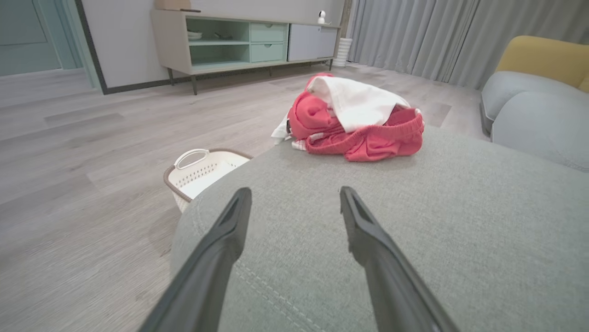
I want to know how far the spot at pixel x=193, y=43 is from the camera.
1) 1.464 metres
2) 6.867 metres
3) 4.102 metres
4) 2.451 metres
1
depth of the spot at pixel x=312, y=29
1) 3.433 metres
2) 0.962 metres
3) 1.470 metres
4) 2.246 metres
4
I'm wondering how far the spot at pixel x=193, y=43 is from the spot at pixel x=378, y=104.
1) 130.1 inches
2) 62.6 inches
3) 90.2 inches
2
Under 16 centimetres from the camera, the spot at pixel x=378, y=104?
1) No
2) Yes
1
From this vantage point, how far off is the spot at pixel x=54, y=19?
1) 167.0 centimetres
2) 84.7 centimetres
1
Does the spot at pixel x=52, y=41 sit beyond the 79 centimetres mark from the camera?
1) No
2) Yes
2
